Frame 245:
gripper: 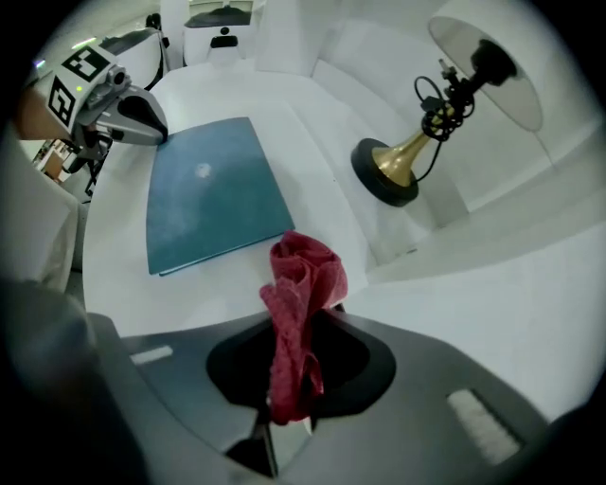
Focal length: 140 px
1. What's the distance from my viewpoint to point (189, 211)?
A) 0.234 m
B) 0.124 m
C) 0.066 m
B
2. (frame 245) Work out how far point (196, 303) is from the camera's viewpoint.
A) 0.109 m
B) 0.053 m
A
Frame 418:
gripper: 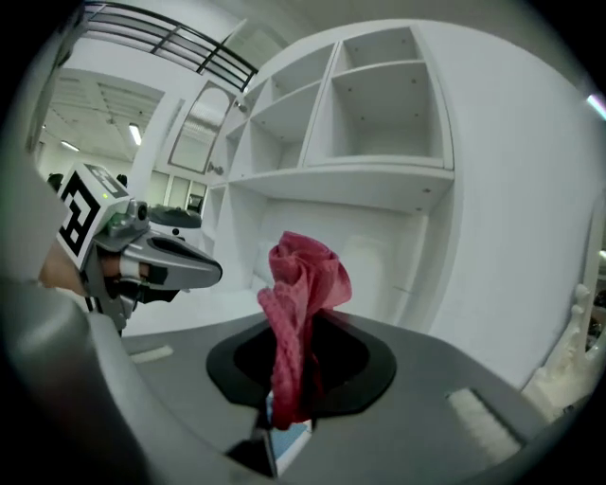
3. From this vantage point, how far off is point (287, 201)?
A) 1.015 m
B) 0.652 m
B
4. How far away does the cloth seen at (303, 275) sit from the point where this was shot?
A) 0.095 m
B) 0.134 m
A
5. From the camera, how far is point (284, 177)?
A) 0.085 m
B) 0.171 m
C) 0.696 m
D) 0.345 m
D
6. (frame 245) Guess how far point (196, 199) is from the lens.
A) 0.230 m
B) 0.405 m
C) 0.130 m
C
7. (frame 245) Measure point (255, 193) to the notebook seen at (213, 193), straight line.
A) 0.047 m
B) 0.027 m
A
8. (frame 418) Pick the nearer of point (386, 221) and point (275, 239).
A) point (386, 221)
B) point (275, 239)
A
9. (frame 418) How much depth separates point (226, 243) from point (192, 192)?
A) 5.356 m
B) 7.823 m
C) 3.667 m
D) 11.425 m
A
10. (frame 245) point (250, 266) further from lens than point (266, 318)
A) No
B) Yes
B
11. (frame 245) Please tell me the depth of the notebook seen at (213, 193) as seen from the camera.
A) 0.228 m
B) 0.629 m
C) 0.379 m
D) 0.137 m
D
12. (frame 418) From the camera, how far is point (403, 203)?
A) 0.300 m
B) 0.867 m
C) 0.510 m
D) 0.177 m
A
